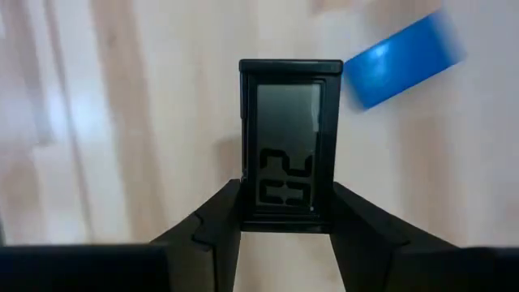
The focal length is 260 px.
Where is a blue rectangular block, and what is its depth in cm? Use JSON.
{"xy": [411, 56], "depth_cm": 16.6}
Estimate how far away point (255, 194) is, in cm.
9.8
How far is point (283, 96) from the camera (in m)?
0.091
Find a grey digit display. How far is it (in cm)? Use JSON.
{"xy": [289, 101], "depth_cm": 9.1}
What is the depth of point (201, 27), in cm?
20.4
